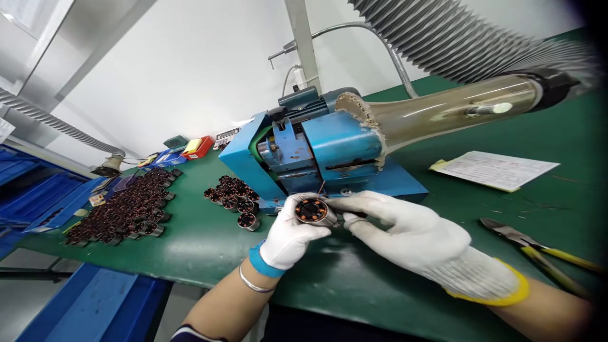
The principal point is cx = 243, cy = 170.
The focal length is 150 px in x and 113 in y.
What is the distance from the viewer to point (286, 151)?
253 millimetres

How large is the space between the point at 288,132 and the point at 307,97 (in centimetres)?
18.1

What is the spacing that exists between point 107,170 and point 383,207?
4.330 feet

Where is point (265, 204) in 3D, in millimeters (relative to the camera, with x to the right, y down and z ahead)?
(48, 99, 328)

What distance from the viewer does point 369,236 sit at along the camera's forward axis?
0.527ft

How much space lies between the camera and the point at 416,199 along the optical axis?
0.764 ft

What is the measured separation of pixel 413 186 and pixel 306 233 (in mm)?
214

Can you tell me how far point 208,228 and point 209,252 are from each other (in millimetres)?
83

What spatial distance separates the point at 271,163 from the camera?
0.23m

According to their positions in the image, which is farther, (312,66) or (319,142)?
(312,66)

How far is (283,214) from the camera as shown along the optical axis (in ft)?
0.70

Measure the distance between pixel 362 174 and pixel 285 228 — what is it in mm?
159

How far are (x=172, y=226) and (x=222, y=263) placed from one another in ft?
0.86

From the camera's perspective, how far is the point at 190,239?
422mm

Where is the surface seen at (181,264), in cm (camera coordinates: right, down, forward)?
(-15.3, 30.5, 36.7)

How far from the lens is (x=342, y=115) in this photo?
248 mm

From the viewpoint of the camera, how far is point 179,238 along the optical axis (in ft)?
1.45

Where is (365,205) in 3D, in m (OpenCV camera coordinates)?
(0.135, 0.051, 0.165)

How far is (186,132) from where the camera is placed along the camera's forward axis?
0.95 m
